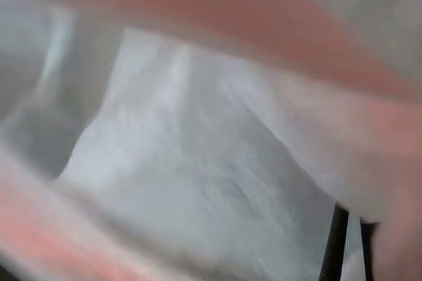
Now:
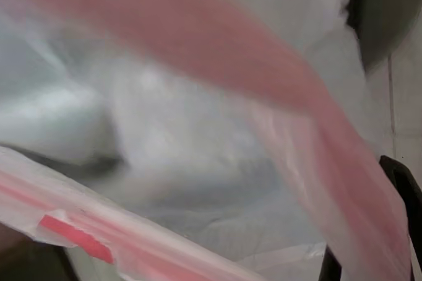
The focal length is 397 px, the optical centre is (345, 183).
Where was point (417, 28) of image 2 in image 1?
out of view
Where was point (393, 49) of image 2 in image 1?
out of view
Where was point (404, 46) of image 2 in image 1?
out of view
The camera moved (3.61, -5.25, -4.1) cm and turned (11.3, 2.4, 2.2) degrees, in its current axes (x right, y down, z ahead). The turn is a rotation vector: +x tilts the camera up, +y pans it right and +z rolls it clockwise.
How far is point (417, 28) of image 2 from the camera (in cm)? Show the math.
Same point in image 1: out of view, so can't triangulate
Depth ≈ 34.9 cm
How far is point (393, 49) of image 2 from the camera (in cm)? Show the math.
Same point in image 1: out of view, so can't triangulate
Depth ≈ 36.5 cm
